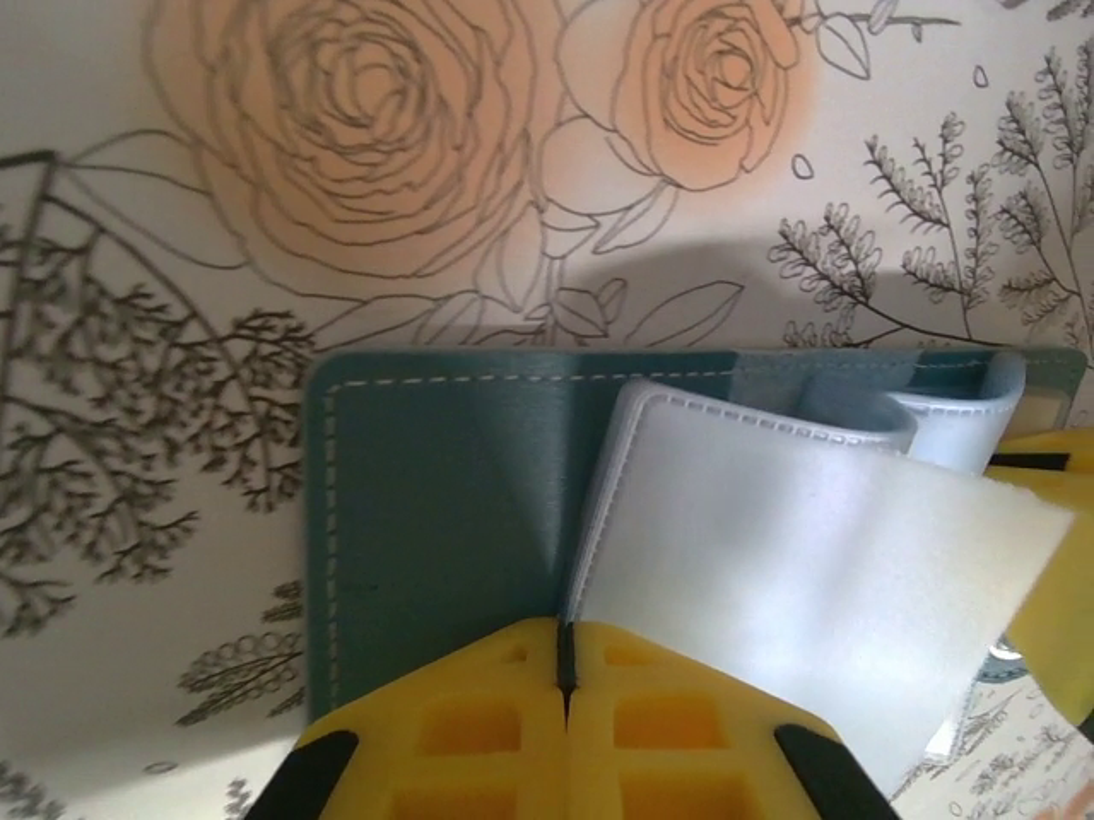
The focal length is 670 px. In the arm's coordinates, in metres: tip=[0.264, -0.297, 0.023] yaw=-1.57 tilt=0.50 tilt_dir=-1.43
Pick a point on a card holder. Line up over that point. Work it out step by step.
Card holder: pixel (436, 496)
Spot straight below the gripper: (546, 630)
Error right in the picture ≈ -0.014 m
Error up in the picture ≈ 0.027 m
Picture right, in the arm's axes = (cos(yaw), sin(yaw)) = (cos(-1.57), sin(-1.57)) = (0.001, -1.000)
Picture up, in the arm's axes = (-sin(yaw), cos(yaw)) = (1.000, 0.001)
Move = error right × picture right + error up × picture up = -0.014 × (0.001, -1.000) + 0.027 × (1.000, 0.001) = (0.027, 0.014) m
Goal = tip + move = (0.264, -0.297) + (0.027, 0.014) = (0.291, -0.283) m
Distance to move = √(0.027² + 0.014²) = 0.030 m
Lined up to begin with (within 0.02 m)? 0.030 ≥ 0.02, so no
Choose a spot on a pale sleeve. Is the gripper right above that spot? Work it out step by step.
Pale sleeve: pixel (804, 564)
Spot straight below the gripper: (546, 630)
Error right in the picture ≈ 0.041 m
Error up in the picture ≈ 0.005 m
Picture right, in the arm's axes = (cos(yaw), sin(yaw)) = (cos(-1.57), sin(-1.57)) = (0.001, -1.000)
Picture up, in the arm's axes = (-sin(yaw), cos(yaw)) = (1.000, 0.001)
Move = error right × picture right + error up × picture up = 0.041 × (0.001, -1.000) + 0.005 × (1.000, 0.001) = (0.005, -0.041) m
Goal = tip + move = (0.264, -0.297) + (0.005, -0.041) = (0.269, -0.338) m
Distance to move = √(0.005² + (-0.041)²) = 0.041 m
Lined up (within 0.02 m)? 0.041 ≥ 0.02, so no
